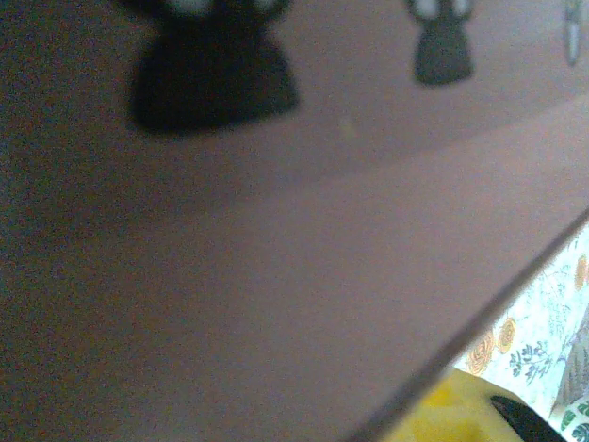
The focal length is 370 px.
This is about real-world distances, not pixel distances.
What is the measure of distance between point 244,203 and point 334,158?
42 millimetres

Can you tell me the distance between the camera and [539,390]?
31.5 cm

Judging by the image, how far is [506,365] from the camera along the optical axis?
0.26m

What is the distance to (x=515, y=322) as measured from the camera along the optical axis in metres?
0.26

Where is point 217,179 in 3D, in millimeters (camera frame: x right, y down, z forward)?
(-23, -12, 110)

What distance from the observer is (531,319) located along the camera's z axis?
28.3 centimetres

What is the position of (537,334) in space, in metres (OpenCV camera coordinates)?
(0.201, 0.094, 0.298)

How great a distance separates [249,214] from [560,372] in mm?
391

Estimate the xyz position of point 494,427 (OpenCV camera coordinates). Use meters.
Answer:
(0.030, 0.031, 0.054)

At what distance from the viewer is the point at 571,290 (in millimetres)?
349

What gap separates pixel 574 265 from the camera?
34.5 cm

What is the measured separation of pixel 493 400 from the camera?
0.06m

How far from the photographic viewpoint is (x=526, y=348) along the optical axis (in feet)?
0.93

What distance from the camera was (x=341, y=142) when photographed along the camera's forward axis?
141 millimetres
